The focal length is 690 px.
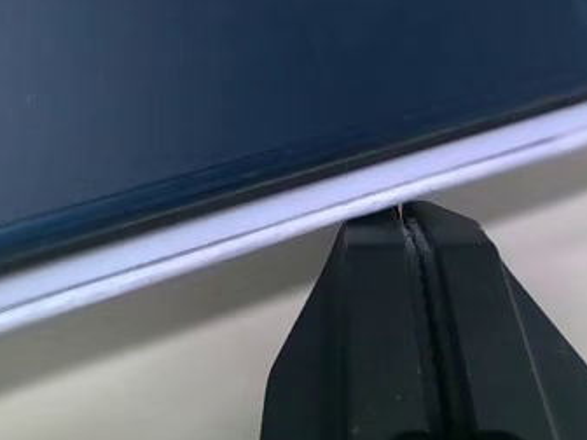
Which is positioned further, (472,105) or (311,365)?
(472,105)

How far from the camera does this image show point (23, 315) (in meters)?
0.085

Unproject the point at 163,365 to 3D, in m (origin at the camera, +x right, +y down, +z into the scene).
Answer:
(-0.019, 0.021, 0.104)

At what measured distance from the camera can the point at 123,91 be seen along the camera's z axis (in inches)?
3.35

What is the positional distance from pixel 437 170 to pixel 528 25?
26 mm

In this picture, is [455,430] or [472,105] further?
[472,105]

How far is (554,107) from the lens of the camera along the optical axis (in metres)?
0.099

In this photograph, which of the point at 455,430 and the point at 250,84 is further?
the point at 250,84

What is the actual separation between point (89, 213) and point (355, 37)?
0.041 m

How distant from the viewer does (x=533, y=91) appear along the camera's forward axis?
0.097 meters

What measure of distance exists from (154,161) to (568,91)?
0.060m

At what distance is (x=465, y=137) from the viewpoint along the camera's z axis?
96 millimetres

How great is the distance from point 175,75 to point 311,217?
2.5 cm

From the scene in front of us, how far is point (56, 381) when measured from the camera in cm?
10.7

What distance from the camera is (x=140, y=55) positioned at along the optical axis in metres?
0.086

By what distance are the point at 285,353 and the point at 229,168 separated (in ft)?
0.087

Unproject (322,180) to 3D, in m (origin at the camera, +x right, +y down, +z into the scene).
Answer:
(0.004, -0.005, 0.090)

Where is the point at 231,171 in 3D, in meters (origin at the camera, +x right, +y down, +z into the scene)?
(-0.008, -0.006, 0.086)

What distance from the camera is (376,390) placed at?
2.43 inches

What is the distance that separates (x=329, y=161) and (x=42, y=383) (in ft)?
0.183

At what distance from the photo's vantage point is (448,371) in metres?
0.065
